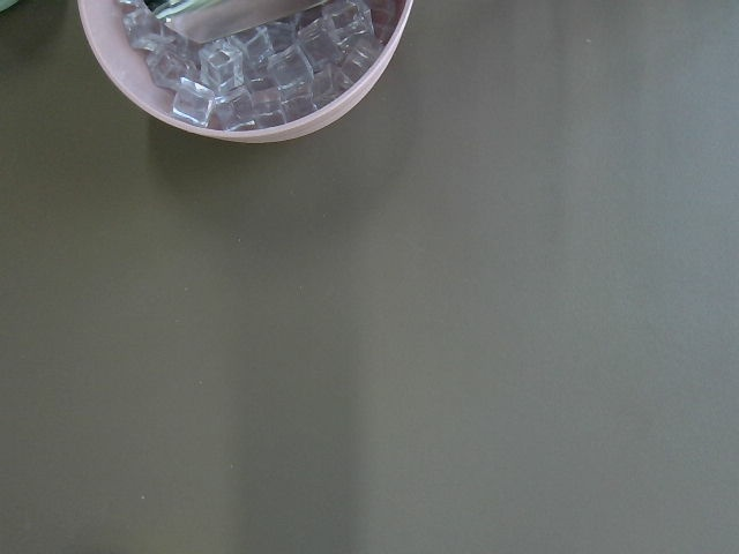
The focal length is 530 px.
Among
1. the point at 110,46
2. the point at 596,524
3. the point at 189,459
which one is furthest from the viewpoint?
the point at 189,459

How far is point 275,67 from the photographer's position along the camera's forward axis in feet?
1.117

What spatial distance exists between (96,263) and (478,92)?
1.019 ft

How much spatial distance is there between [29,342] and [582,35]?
467mm

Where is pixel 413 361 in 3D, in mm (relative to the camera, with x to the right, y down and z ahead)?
(31, 62, 380)

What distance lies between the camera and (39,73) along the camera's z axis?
1.358 ft

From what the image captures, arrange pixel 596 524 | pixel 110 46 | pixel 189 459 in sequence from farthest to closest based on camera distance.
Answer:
pixel 189 459 > pixel 596 524 > pixel 110 46

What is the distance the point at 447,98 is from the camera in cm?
38.5

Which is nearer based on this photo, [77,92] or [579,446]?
[579,446]

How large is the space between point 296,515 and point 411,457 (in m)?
0.094

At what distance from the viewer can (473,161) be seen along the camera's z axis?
1.251 feet

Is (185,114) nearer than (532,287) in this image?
Yes

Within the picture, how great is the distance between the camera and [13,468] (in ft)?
1.326

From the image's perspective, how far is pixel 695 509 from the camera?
0.359m

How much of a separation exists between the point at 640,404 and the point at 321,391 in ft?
0.725

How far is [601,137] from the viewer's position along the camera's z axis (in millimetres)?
374

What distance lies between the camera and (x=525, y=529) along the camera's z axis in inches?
14.53

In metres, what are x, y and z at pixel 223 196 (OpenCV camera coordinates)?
(-0.110, -0.058, 0.397)

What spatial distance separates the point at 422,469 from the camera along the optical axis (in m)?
0.377

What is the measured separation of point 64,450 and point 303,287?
0.220 meters

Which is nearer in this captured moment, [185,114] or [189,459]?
[185,114]

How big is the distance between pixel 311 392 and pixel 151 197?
0.619ft

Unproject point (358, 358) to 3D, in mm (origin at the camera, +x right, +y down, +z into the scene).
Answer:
(-9, 60, 384)
